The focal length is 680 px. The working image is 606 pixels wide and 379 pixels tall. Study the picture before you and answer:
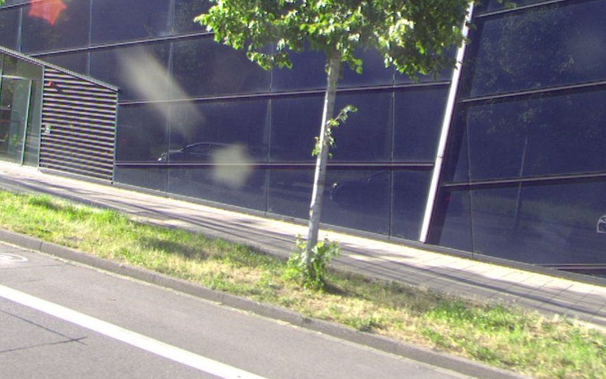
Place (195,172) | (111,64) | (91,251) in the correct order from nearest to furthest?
(91,251), (195,172), (111,64)

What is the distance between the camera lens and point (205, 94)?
1461 cm

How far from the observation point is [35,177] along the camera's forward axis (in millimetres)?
15930

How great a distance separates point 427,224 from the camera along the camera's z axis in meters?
11.8

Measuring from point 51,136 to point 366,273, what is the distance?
1123 centimetres

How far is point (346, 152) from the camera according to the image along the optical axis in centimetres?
1269

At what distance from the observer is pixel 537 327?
7354 mm

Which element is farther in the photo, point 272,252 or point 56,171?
point 56,171

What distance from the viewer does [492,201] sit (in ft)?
37.0

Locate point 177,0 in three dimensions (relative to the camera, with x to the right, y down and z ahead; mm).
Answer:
(-2749, -4007, 15000)

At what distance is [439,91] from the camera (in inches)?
462

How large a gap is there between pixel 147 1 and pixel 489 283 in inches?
404

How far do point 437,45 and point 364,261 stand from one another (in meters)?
3.21

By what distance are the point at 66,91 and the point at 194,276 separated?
35.5 ft

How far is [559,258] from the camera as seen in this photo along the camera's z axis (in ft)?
34.9

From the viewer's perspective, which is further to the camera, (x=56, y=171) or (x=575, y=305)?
(x=56, y=171)

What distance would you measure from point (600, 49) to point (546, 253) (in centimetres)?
314

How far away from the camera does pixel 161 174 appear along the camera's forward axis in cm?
1522

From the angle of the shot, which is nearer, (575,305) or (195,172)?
(575,305)

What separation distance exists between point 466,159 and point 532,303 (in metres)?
3.55

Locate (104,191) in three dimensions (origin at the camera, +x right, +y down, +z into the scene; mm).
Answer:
(-4268, 34, 14785)

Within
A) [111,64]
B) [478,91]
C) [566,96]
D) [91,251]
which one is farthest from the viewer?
[111,64]

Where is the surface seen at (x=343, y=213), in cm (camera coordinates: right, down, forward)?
(75, 43, 1271)
